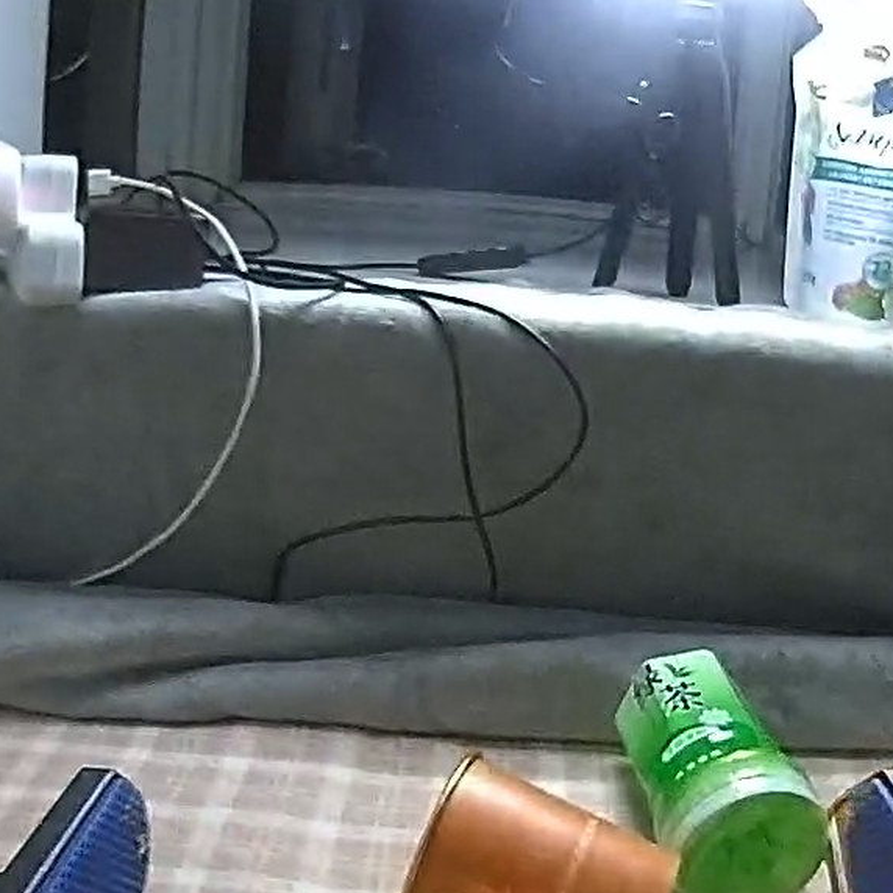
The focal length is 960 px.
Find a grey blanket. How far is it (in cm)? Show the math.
Position in the image: (113, 656)
Edge pixels: (562, 740), (568, 611)
Apparent span = sqrt((568 - 562)**2 + (740 - 611)**2) = 129 px
True span ~ 6.4 cm
Distance = focal length * true span / apparent span = 960 * 6.4 / 129 = 47.6 cm
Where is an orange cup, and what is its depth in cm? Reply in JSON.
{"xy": [503, 845], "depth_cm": 30.4}
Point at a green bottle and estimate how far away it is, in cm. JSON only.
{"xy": [747, 825], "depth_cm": 33.3}
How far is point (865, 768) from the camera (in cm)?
44.7
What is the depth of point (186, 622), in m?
0.44
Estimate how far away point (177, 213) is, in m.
0.44
